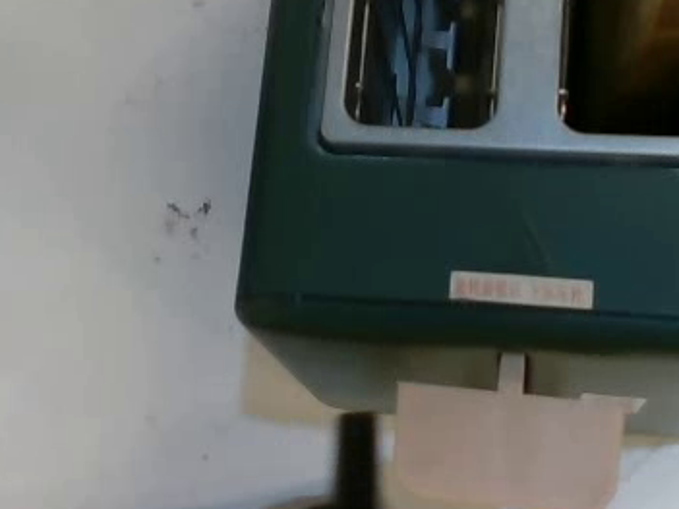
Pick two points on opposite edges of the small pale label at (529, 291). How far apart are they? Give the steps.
Actual size ~ 3.0 cm
Edge pixels: (451, 285), (592, 296)
Size in the image = sqrt((592 - 451)**2 + (296 - 285)**2) = 141 px
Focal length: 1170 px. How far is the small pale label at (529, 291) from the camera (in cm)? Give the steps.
Depth = focal length * actual size / size in the image = 1170 * 3.0 / 141 = 24.9 cm
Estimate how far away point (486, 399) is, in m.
0.262
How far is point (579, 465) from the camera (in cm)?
25.6
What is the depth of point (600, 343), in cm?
25.3
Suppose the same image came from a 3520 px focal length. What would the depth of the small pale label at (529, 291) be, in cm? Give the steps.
Depth = focal length * actual size / size in the image = 3520 * 3.0 / 141 = 74.9 cm
